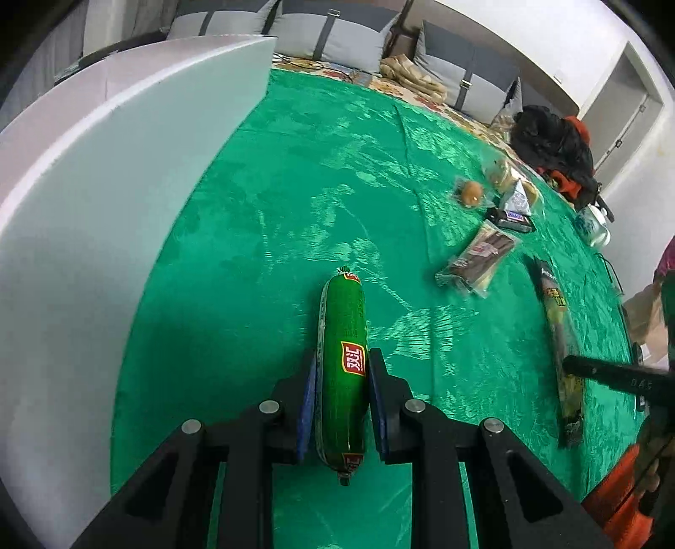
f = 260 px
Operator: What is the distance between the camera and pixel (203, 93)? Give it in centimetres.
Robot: about 12.7 centimetres
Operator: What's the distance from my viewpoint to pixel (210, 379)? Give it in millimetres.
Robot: about 110 millimetres
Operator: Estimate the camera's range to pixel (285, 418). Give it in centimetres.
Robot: about 7.6 centimetres
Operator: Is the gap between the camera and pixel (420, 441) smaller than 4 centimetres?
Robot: no
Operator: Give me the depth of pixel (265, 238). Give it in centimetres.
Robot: about 16.2 centimetres
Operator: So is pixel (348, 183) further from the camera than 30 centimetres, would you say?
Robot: no
